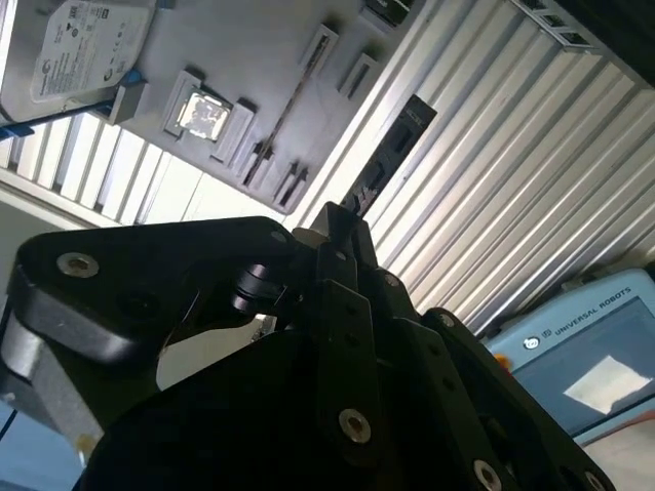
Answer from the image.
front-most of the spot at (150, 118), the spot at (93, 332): the spot at (93, 332)
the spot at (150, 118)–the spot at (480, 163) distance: 29.2 centimetres
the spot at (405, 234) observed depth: 40.2 centimetres
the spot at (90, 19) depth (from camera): 23.2 centimetres
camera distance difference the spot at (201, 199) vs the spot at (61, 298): 32.2 centimetres
